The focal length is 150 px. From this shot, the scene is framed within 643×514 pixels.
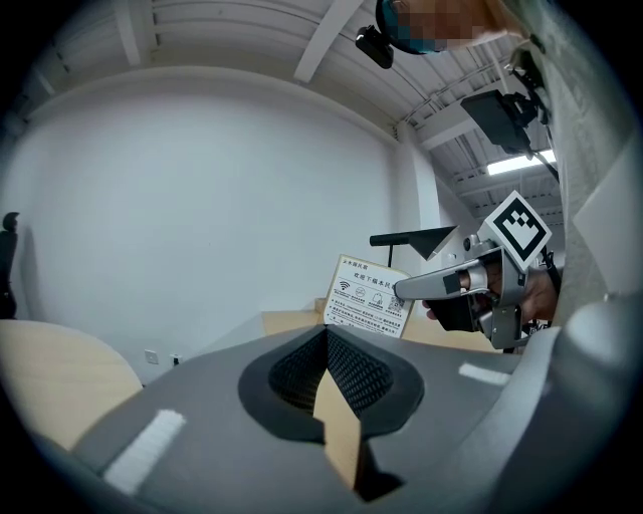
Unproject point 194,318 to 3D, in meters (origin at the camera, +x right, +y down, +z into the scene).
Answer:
(-0.749, 0.373, 0.698)

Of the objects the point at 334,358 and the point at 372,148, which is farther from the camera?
the point at 372,148

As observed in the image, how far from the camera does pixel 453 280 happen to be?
0.431ft

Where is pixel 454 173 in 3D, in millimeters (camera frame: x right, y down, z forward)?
(2771, -1727, 2337)

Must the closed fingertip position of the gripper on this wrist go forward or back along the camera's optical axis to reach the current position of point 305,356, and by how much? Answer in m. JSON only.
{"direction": "back", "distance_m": 0.029}

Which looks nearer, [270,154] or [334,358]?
[334,358]

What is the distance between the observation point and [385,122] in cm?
153.4

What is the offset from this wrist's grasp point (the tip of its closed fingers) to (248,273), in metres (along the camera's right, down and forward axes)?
(-0.450, 0.056, 0.749)

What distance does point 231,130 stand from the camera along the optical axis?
29.84 inches

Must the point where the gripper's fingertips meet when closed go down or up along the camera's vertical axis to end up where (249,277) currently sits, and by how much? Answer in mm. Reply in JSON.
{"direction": "down", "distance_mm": 81}

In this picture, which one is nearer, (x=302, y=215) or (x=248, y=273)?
(x=248, y=273)

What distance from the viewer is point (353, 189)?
1235 millimetres

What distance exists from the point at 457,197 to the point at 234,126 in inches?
165.27

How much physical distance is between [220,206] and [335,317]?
922 millimetres

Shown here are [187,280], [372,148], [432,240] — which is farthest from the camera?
[372,148]

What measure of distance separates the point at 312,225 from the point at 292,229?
15.2cm

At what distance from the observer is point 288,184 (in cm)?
96.7

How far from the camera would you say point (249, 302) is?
85.8 cm

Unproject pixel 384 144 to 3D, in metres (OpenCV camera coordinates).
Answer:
(0.742, -1.334, 1.497)

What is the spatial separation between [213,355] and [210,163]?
1105mm

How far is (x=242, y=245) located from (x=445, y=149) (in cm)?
332.4

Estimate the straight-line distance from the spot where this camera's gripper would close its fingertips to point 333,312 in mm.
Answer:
95

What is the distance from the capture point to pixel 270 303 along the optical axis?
920 millimetres

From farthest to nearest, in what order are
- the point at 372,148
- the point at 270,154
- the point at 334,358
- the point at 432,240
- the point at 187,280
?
the point at 372,148 → the point at 270,154 → the point at 187,280 → the point at 432,240 → the point at 334,358

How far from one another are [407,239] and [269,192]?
839 mm

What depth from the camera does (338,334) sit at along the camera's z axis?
0.09 metres

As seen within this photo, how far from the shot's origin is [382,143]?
1.48 m
